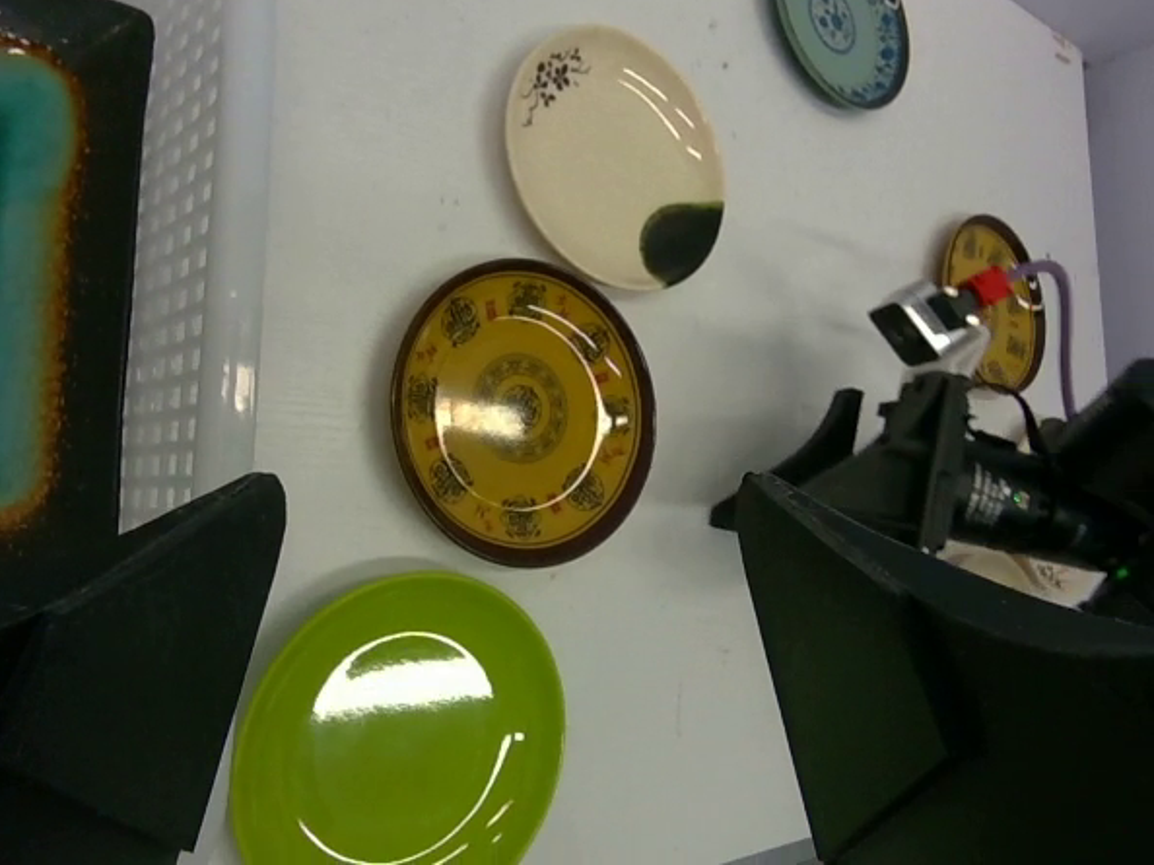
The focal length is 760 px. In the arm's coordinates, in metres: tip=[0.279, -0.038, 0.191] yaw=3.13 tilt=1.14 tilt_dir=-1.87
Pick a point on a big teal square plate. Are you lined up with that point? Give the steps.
Big teal square plate: pixel (30, 69)
Where the gripper would land if it went straight down: (275, 518)
Error right in the picture ≈ -0.098 m
Error up in the picture ≈ 0.144 m
Picture right, in the arm's axes = (cos(yaw), sin(yaw)) = (cos(3.13), sin(3.13)) = (-1.000, 0.012)
Picture up, in the arm's axes = (-sin(yaw), cos(yaw)) = (-0.012, -1.000)
Move = error right × picture right + error up × picture up = -0.098 × (-1.000, 0.012) + 0.144 × (-0.012, -1.000) = (0.096, -0.145) m
Target = tip + move = (0.279, -0.038) + (0.096, -0.145) = (0.375, -0.183) m
Distance to move = √(0.096² + (-0.145)²) = 0.174 m
Lined up (within 0.02 m)? 0.174 ≥ 0.02, so no
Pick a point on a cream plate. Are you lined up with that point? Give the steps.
Cream plate: pixel (612, 150)
Where the gripper would land if it went straight down: (275, 518)
Error right in the picture ≈ 0.170 m
Error up in the picture ≈ 0.205 m
Picture right, in the arm's axes = (cos(yaw), sin(yaw)) = (cos(3.13), sin(3.13)) = (-1.000, 0.012)
Picture up, in the arm's axes = (-sin(yaw), cos(yaw)) = (-0.012, -1.000)
Move = error right × picture right + error up × picture up = 0.170 × (-1.000, 0.012) + 0.205 × (-0.012, -1.000) = (-0.172, -0.203) m
Target = tip + move = (0.279, -0.038) + (-0.172, -0.203) = (0.107, -0.241) m
Distance to move = √((-0.172)² + (-0.203)²) = 0.266 m
Lined up (within 0.02 m)? 0.266 ≥ 0.02, so no
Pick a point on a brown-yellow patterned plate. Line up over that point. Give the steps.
Brown-yellow patterned plate: pixel (521, 397)
Where the gripper would land if it went straight down: (275, 518)
Error right in the picture ≈ 0.114 m
Error up in the picture ≈ 0.060 m
Picture right, in the arm's axes = (cos(yaw), sin(yaw)) = (cos(3.13), sin(3.13)) = (-1.000, 0.012)
Picture up, in the arm's axes = (-sin(yaw), cos(yaw)) = (-0.012, -1.000)
Move = error right × picture right + error up × picture up = 0.114 × (-1.000, 0.012) + 0.060 × (-0.012, -1.000) = (-0.115, -0.059) m
Target = tip + move = (0.279, -0.038) + (-0.115, -0.059) = (0.164, -0.097) m
Distance to move = √((-0.115)² + (-0.059)²) = 0.129 m
Lined up already (within 0.02 m)? 0.129 ≥ 0.02, so no
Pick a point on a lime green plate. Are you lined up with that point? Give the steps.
Lime green plate: pixel (401, 737)
Where the gripper would land if it went straight down: (275, 518)
Error right in the picture ≈ 0.057 m
Error up in the picture ≈ -0.093 m
Picture right, in the arm's axes = (cos(yaw), sin(yaw)) = (cos(3.13), sin(3.13)) = (-1.000, 0.012)
Picture up, in the arm's axes = (-sin(yaw), cos(yaw)) = (-0.012, -1.000)
Move = error right × picture right + error up × picture up = 0.057 × (-1.000, 0.012) + (-0.093) × (-0.012, -1.000) = (-0.056, 0.094) m
Target = tip + move = (0.279, -0.038) + (-0.056, 0.094) = (0.223, 0.056) m
Distance to move = √((-0.056)² + 0.094²) = 0.109 m
Lined up (within 0.02 m)? 0.109 ≥ 0.02, so no
